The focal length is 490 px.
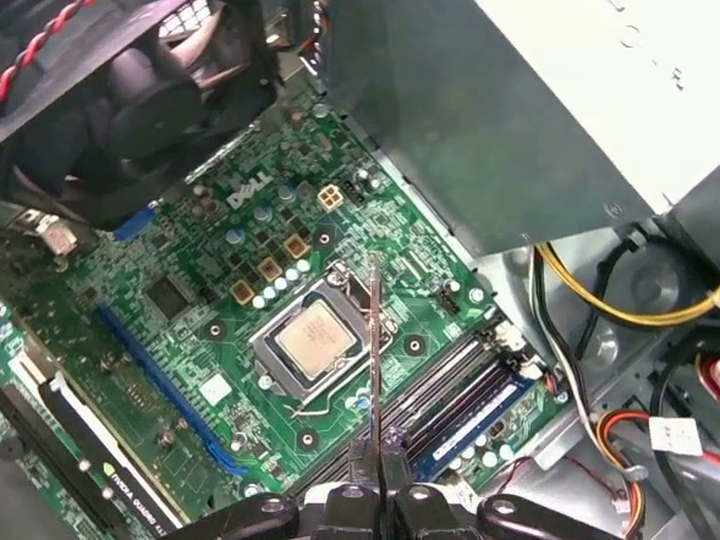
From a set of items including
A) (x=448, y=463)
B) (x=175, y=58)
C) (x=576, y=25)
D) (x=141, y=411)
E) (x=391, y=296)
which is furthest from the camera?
(x=391, y=296)

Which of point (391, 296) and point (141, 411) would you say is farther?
point (391, 296)

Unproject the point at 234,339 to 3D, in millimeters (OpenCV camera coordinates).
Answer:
(-66, 36, 254)

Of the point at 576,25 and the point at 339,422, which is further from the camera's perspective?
the point at 339,422

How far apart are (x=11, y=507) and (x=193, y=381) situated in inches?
3.89

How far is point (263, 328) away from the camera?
0.824ft

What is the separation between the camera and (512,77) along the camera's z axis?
0.448 ft

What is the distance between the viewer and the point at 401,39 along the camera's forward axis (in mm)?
172

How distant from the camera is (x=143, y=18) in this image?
115 millimetres

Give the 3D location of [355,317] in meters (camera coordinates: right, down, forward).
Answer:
(-0.003, 0.025, 0.255)

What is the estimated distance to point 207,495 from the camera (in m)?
0.202

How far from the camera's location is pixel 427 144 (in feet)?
0.722

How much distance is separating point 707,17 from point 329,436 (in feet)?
0.744

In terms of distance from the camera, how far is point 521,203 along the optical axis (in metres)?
0.186

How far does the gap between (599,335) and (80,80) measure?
28.0cm

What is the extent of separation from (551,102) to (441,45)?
4.4cm

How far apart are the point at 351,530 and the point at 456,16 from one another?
5.25 inches

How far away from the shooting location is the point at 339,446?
0.837ft

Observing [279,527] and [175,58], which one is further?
[175,58]

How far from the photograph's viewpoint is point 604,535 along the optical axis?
0.086 metres

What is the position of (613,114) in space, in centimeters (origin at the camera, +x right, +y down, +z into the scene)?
(6.6, -4.1, 12.7)

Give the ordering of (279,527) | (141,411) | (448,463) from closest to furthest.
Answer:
1. (279,527)
2. (141,411)
3. (448,463)

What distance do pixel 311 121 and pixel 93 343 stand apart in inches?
6.14
